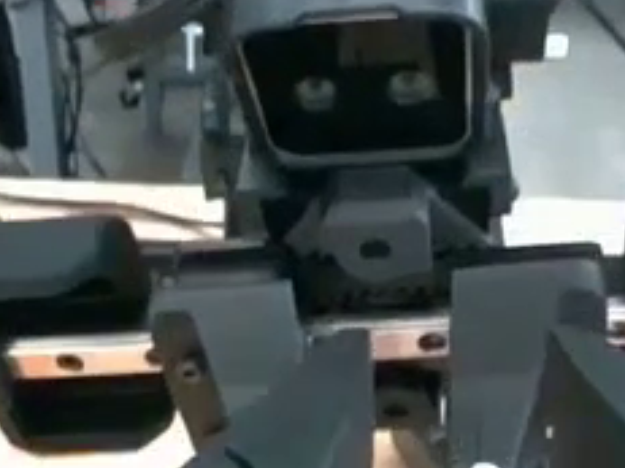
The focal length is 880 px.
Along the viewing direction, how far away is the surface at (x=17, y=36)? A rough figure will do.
60 inches
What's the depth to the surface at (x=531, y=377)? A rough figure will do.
6 inches
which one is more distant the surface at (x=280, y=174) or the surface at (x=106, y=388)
The surface at (x=106, y=388)
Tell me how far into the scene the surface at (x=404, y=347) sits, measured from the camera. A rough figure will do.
7 inches
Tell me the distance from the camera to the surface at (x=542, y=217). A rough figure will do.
26 inches
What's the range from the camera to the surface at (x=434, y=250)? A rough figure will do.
7 inches
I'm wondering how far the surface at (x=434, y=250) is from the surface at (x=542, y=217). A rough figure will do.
20 inches
